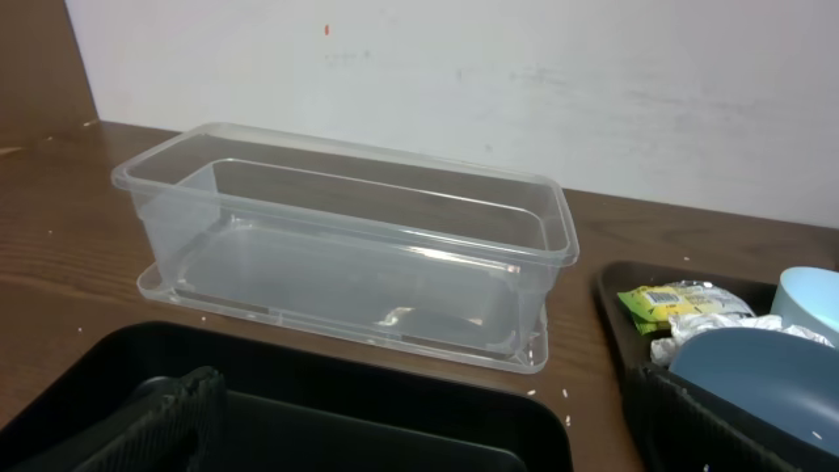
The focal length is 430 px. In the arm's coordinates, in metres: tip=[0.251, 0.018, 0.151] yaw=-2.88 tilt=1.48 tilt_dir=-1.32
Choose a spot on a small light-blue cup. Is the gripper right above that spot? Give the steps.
Small light-blue cup: pixel (805, 303)
Going straight down, the gripper lands: below the picture
Error right in the picture ≈ 0.328 m
Error up in the picture ≈ 0.200 m
Picture right, in the arm's axes = (cos(yaw), sin(yaw)) = (cos(-2.88), sin(-2.88)) = (-0.966, -0.259)
Picture up, in the arm's axes = (-sin(yaw), cos(yaw)) = (0.259, -0.966)
Move = error right · picture right + error up · picture up = 0.328 · (-0.966, -0.259) + 0.200 · (0.259, -0.966) = (-0.265, -0.278) m
New position = tip + move = (0.251, 0.018) + (-0.265, -0.278) = (-0.014, -0.260) m
Distance to move = √((-0.265)² + (-0.278)²) = 0.384 m
Lined up (within 0.02 m)? 0.384 ≥ 0.02, so no
